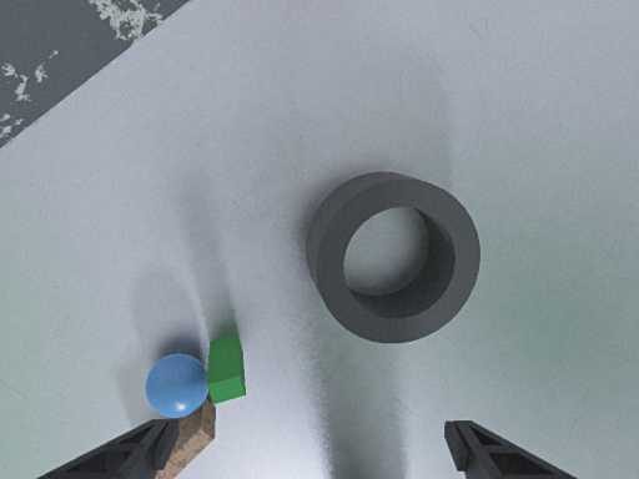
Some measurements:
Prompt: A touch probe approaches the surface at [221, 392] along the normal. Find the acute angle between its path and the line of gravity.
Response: Approx. 0°

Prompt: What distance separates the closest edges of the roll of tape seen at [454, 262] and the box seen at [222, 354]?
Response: Approx. 0.067 m

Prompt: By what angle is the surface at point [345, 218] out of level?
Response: Approx. 0°

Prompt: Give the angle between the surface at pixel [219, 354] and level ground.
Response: Approx. 90°

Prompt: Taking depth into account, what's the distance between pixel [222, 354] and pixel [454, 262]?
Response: Approx. 0.168 m

